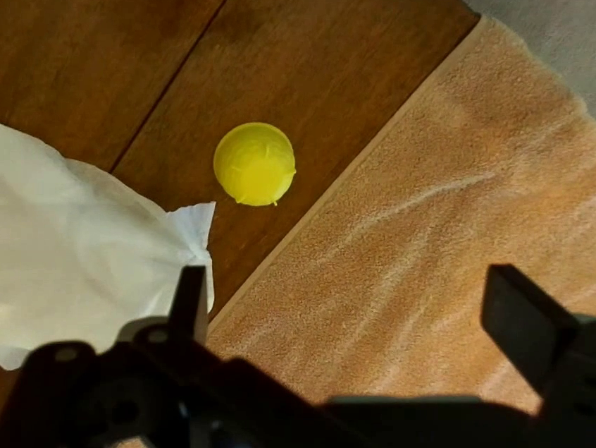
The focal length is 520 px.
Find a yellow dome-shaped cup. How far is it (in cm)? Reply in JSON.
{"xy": [254, 164], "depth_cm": 34.6}
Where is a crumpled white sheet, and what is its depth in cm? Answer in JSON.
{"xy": [63, 238], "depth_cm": 36.3}
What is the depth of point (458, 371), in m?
0.514
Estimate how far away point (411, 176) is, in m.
0.400
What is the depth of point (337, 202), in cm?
40.2
